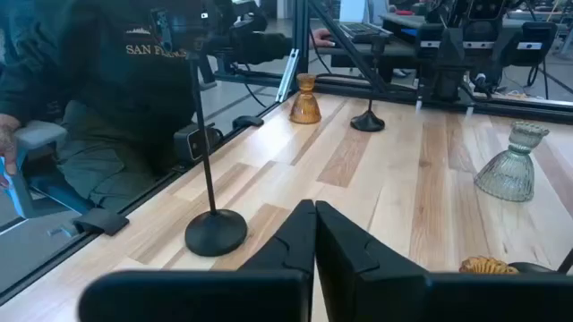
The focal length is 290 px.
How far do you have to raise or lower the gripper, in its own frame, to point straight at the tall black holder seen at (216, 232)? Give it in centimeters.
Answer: down: 12.1 cm
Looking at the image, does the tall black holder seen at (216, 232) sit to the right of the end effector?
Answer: no
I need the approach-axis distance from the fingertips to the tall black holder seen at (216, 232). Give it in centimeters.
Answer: 16.5 cm
